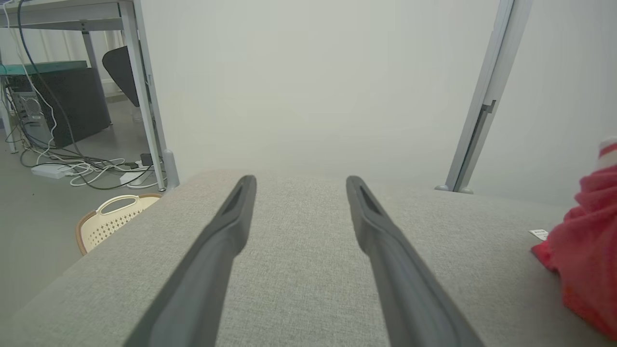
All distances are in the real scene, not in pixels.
Q1. Give an estimate of the distance between the spot at (330, 308) and the spot at (128, 127).
A1. 206.1 cm

Q2. Compute the norm of the vector from the spot at (267, 146) to the spot at (469, 243).
A2. 61.2 cm

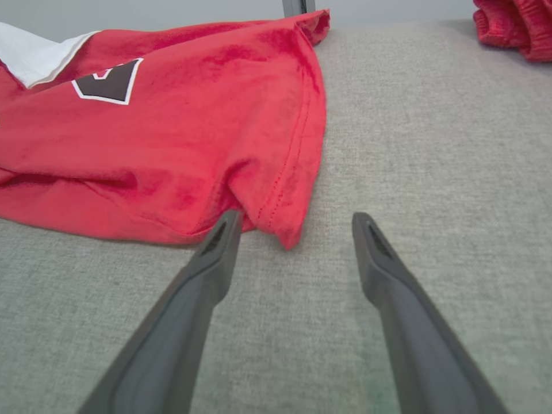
Q3. Give an estimate of the distance between the spot at (252, 91) and the spot at (173, 141).
A3. 5.8 cm

Q4. Compute the norm of the vector from the spot at (455, 62) to the spot at (371, 106).
A4. 8.8 cm

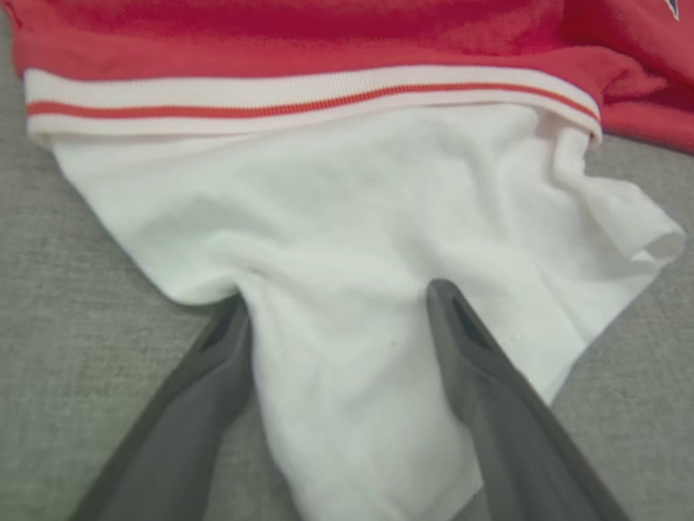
Q5. Give an estimate of the distance between the spot at (461, 195) and the spot at (624, 177).
A5. 6.6 cm

Q6. Compute the norm of the vector from the spot at (580, 363) to the spot at (215, 367).
A6. 8.8 cm

